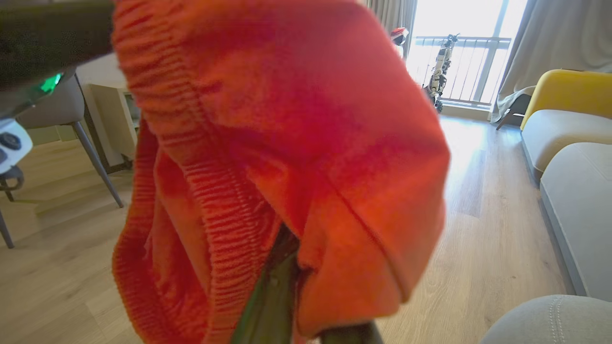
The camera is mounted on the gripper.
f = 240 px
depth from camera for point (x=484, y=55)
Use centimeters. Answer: 298.6 centimeters
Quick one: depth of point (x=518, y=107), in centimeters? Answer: 245.4 centimeters
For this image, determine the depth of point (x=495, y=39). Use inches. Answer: 113.6 inches
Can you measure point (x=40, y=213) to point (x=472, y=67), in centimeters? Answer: 427.4 centimeters
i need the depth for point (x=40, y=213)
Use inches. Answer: 39.5 inches
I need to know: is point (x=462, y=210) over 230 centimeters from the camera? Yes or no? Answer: no
